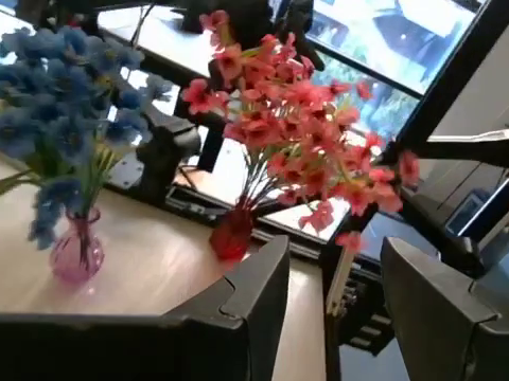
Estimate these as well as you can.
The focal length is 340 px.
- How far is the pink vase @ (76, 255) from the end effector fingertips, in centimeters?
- ~44.8 centimeters
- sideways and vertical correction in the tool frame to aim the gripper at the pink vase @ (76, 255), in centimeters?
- left 29.6 centimeters; down 17.1 centimeters
